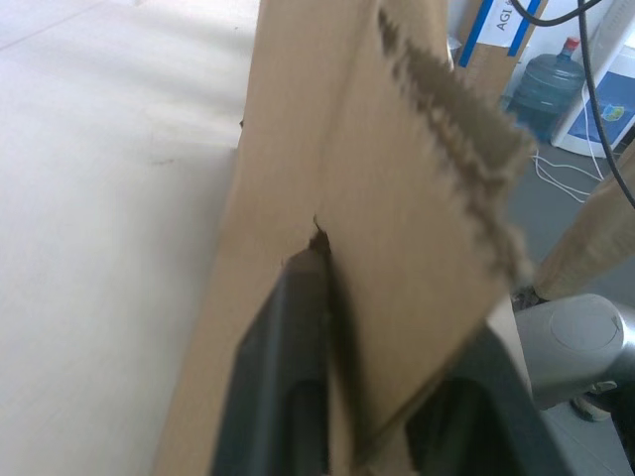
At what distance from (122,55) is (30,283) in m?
0.22

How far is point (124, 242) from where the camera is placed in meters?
0.18

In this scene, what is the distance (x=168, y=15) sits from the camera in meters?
0.38

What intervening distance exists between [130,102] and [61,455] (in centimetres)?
22.0

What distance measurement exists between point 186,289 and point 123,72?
208mm

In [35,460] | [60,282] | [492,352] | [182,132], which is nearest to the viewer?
[492,352]

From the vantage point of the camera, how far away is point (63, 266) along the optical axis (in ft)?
0.55

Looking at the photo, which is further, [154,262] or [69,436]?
[154,262]

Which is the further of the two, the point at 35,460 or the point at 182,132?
the point at 182,132

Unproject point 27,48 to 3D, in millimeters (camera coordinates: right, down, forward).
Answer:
(-218, -144, 291)

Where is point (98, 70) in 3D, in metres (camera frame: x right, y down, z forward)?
(-0.160, -0.124, 0.284)

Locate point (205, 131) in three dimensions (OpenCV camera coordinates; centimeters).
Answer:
(-7.2, -7.0, 25.3)

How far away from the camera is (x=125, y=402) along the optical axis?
0.13 metres

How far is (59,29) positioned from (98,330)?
0.990 ft

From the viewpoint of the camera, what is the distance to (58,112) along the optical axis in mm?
241

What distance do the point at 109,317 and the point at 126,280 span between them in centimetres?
1.9

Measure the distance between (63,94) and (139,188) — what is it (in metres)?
0.11

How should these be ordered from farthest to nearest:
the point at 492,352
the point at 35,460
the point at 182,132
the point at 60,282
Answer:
the point at 182,132 > the point at 60,282 > the point at 35,460 > the point at 492,352

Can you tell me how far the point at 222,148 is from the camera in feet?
0.80

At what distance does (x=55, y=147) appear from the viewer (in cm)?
22.0

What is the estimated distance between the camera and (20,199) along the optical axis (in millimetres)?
189

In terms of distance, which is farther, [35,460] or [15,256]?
[15,256]

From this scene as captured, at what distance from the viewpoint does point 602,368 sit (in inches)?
13.61
